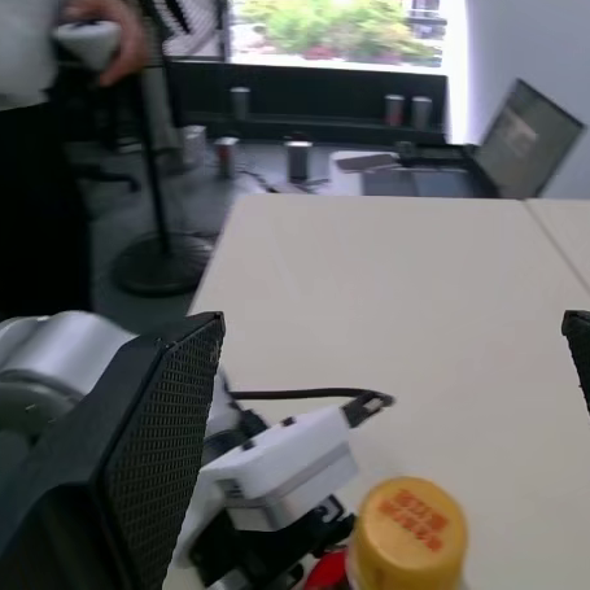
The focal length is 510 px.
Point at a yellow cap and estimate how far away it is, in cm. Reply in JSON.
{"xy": [407, 533], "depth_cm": 14.2}
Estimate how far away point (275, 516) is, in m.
0.175
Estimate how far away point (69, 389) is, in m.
0.239
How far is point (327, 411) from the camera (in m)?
0.195
